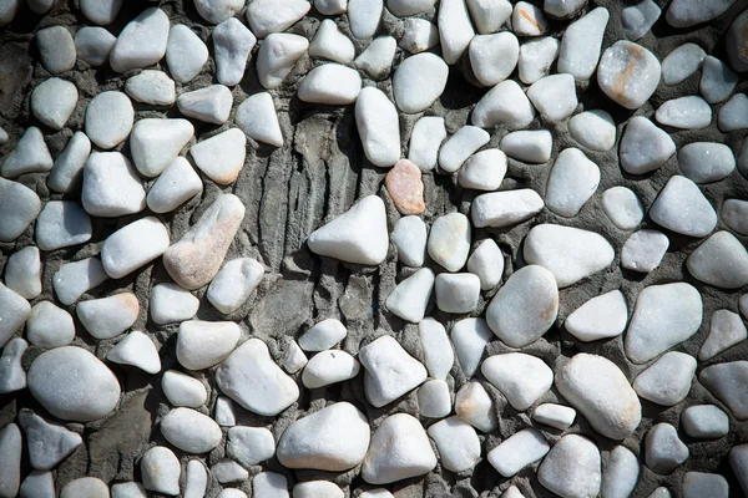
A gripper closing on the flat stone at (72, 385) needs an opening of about 3 centimetres.
